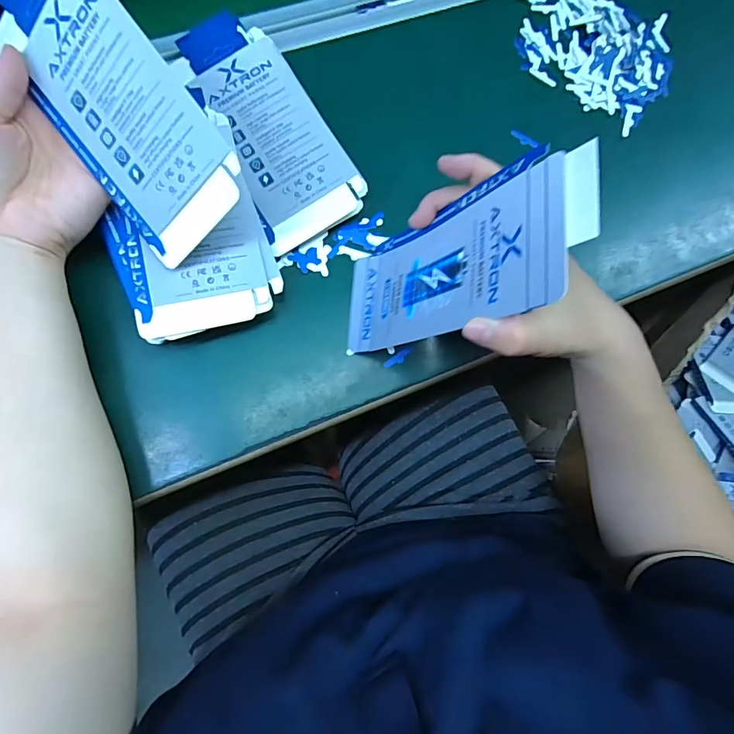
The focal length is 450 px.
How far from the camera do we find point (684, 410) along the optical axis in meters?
0.775

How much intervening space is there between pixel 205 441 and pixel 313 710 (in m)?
0.183

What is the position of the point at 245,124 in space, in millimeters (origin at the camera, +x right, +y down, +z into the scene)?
(-93, -186, 342)

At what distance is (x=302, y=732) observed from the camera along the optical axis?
0.198 m

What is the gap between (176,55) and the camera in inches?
13.71

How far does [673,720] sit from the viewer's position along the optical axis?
0.160 m

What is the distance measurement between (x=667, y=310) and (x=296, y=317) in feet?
1.623

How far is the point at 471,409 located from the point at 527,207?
0.266 meters

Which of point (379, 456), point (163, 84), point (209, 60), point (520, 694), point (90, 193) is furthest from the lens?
point (379, 456)

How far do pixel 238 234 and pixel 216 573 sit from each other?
12.34 inches

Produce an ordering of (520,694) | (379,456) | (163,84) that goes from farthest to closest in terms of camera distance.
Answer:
(379,456)
(163,84)
(520,694)

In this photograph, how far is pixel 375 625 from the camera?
248 millimetres

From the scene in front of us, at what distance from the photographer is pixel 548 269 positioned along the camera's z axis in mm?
211

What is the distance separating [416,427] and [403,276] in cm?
19.4

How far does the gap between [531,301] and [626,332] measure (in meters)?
0.104

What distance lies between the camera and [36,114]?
0.286 m

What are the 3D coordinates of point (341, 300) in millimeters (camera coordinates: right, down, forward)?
(-20, -51, 347)

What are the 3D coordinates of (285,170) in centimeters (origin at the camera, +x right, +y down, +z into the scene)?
(-6.2, -14.9, 33.9)

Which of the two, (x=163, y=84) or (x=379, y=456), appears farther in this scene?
(x=379, y=456)

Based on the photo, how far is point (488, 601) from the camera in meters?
0.236

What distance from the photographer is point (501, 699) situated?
191mm

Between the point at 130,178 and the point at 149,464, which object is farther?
the point at 149,464

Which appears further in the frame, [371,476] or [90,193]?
[371,476]
